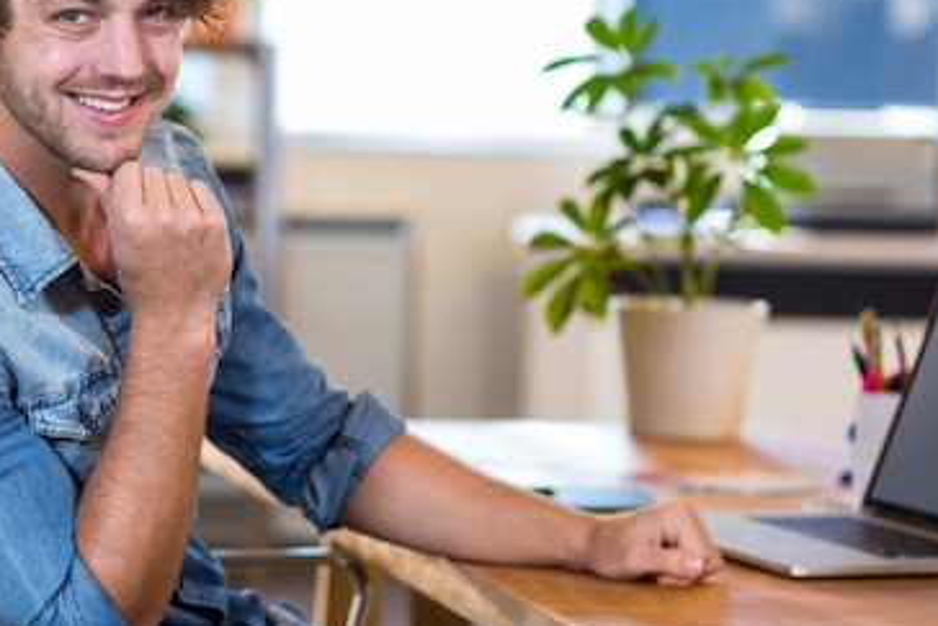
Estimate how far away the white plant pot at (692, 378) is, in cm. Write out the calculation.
Opposite edges: (615, 312), (768, 312)
Actual span across the view ≈ 17.7 cm
Span in the image = 768 - 615 = 153 px
Focal length ≈ 2440 px
Depth = focal length * actual span / span in the image = 2440 * 17.7 / 153 = 282.3 cm
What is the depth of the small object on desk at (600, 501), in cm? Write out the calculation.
Opposite edges: (540, 495), (650, 493)
Actual span across the view ≈ 10.4 cm
Span in the image = sqrt((650 - 540)^2 + (495 - 493)^2) = 110 px
Depth = focal length * actual span / span in the image = 2440 * 10.4 / 110 = 230.7 cm
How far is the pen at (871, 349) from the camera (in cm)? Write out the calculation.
Opposite edges: (867, 308), (880, 389)
Actual span across the view ≈ 8.4 cm
Span in the image = sqrt((880 - 867)^2 + (389 - 308)^2) = 82 px
Depth = focal length * actual span / span in the image = 2440 * 8.4 / 82 = 250.0 cm
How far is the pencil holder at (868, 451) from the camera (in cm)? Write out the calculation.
Opposite edges: (896, 392), (854, 502)
Actual span across the view ≈ 11.7 cm
Span in the image = sqrt((896 - 854)^2 + (502 - 392)^2) = 118 px
Depth = focal length * actual span / span in the image = 2440 * 11.7 / 118 = 241.9 cm
